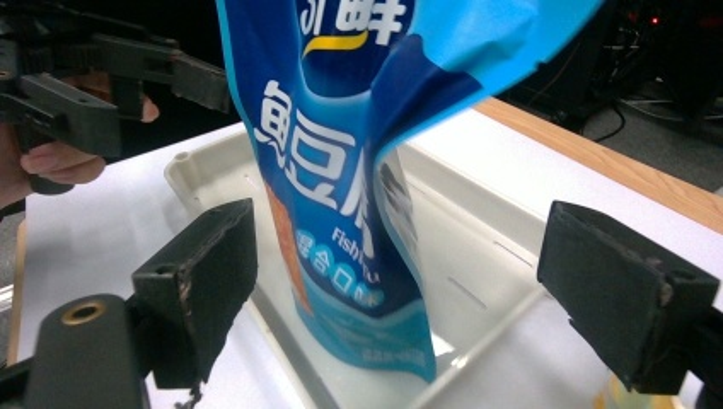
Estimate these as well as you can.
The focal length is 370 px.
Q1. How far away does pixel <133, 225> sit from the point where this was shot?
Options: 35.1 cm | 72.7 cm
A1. 35.1 cm

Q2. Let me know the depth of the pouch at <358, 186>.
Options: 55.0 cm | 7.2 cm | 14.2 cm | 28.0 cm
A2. 14.2 cm

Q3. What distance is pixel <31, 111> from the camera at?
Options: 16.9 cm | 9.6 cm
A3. 16.9 cm

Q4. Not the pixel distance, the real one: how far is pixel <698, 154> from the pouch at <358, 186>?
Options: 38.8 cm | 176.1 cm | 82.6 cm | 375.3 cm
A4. 176.1 cm

